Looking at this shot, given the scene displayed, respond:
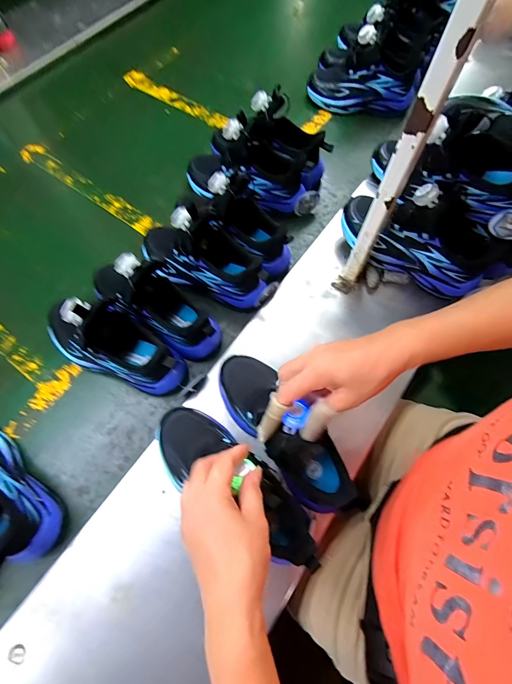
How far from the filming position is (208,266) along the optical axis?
0.49m

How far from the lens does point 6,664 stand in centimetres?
36.0

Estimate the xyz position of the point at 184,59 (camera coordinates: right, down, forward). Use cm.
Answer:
(-17.0, -66.9, 80.5)

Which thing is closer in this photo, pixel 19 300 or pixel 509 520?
pixel 509 520

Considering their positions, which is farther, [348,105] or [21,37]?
[21,37]

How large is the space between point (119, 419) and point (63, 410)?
8.3cm

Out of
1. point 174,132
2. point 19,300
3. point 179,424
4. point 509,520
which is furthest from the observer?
point 174,132

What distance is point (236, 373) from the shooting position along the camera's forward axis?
0.44 metres

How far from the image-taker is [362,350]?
1.030 feet

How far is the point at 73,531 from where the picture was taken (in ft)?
1.40

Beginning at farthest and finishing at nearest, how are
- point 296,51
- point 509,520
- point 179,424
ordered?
point 296,51
point 179,424
point 509,520

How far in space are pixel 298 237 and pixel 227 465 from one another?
0.44 m

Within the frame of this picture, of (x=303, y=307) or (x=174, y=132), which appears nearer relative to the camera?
(x=303, y=307)

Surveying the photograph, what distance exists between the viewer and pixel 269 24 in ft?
3.72

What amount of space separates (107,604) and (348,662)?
0.924 ft

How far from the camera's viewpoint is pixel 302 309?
20.58 inches

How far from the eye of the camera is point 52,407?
0.49 metres

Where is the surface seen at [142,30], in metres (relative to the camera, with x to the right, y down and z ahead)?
(-0.278, -0.759, 0.828)

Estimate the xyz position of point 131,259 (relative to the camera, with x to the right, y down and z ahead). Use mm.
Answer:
(-160, -106, 435)

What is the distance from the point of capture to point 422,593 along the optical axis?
0.23 m

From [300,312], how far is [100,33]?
0.89 meters

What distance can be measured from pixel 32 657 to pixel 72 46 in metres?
1.17

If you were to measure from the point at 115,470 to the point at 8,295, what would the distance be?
357mm
